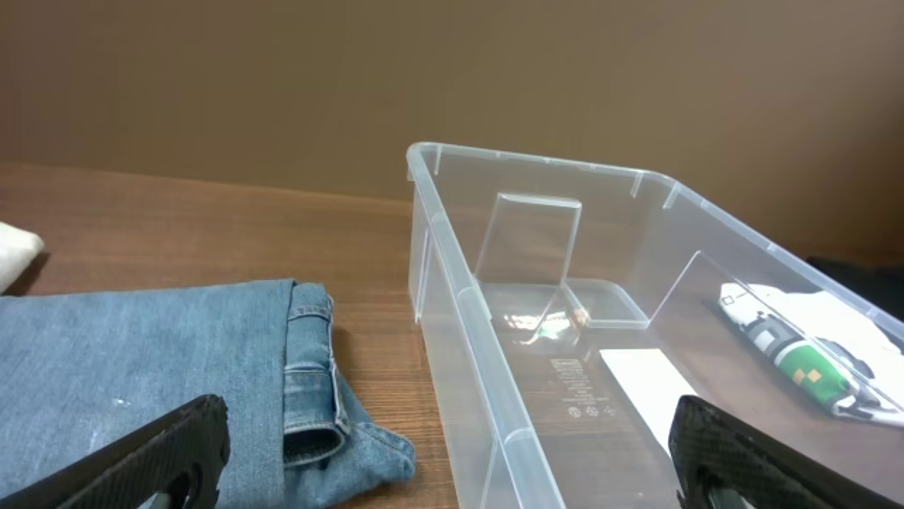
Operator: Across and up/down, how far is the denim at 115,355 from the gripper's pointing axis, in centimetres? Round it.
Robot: 19 left and 9 down
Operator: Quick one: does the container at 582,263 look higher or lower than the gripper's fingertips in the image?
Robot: higher
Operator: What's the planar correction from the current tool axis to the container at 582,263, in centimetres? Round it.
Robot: 14 right and 15 down
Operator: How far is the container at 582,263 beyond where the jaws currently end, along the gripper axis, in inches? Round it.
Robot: 14
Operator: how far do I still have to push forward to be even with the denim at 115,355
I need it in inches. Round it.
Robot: 5
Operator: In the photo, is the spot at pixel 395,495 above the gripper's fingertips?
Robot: no
